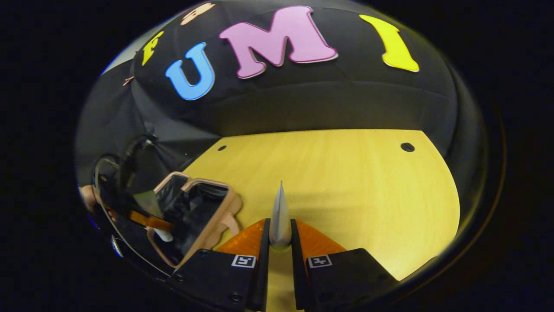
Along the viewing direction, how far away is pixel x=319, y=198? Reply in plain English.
Pixel x=319, y=198 sits 304 millimeters from the camera.

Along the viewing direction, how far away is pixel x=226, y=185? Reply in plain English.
Pixel x=226, y=185 sits 317 millimeters from the camera.

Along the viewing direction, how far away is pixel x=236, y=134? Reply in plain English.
Pixel x=236, y=134 sits 771 millimeters from the camera.

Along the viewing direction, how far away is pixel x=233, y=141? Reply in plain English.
Pixel x=233, y=141 sits 757 millimeters from the camera.

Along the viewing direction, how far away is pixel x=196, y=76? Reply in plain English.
Pixel x=196, y=76 sits 447 millimeters from the camera.

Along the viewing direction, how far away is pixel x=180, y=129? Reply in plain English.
Pixel x=180, y=129 sits 755 millimeters from the camera.

